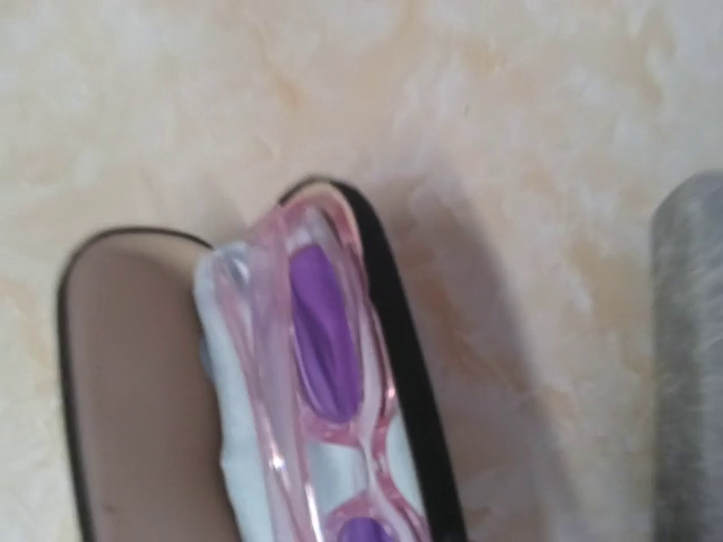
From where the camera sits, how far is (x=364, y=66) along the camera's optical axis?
0.21 m

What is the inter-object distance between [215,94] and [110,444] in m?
0.14

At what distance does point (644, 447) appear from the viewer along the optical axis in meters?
0.17

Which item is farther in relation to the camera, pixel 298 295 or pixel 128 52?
pixel 128 52

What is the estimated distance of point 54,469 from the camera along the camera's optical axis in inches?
7.24

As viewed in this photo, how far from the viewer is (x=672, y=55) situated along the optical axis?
198 mm

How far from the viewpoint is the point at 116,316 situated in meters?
0.16

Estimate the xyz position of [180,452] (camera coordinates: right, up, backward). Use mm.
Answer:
(-52, -53, -161)

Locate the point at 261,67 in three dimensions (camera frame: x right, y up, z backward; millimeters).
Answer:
(-37, 79, -214)

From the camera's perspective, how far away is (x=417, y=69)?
0.21 m

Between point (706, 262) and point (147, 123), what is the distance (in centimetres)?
19.9

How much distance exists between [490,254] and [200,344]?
99mm

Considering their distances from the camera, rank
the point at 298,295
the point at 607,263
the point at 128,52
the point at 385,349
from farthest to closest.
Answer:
the point at 128,52
the point at 607,263
the point at 298,295
the point at 385,349

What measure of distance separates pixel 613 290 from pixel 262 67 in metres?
0.15

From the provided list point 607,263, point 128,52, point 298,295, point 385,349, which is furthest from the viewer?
point 128,52

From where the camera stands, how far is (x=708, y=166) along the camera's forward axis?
186 mm

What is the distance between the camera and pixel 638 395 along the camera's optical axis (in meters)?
0.17

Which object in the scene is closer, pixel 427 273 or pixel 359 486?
pixel 359 486

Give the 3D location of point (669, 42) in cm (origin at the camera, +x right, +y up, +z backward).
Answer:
(12.3, 9.0, -20.0)

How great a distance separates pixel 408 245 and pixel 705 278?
0.303 feet

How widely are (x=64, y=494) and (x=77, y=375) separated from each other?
0.07 metres

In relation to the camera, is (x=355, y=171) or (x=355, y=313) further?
(x=355, y=171)

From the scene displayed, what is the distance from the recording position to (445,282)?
18.7 cm
